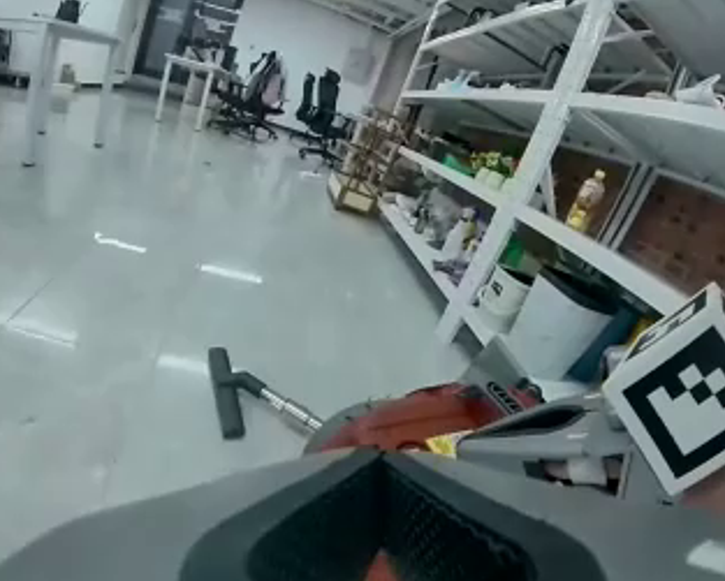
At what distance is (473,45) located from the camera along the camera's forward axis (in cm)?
194.5

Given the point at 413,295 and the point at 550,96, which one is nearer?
the point at 550,96

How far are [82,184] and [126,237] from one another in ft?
2.140

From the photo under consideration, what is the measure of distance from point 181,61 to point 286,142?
6.872 ft

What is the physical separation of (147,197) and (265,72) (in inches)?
124.35

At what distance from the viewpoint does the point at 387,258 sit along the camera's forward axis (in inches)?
79.64

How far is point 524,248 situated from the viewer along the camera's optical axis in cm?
187.1

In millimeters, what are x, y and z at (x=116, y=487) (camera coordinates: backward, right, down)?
(-508, -437, 352)

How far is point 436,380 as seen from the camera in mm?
1137

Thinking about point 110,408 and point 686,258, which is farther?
point 686,258

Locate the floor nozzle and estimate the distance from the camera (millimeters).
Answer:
(228, 390), 762 millimeters

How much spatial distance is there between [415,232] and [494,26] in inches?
48.53

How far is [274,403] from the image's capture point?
2.549ft

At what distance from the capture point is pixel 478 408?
35.5cm

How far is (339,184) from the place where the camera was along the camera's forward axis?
2.777 metres

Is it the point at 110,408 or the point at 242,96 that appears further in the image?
the point at 242,96

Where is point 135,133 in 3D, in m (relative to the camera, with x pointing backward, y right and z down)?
(-2.683, -2.050, -1.401)

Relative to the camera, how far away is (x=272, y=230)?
1.800 m
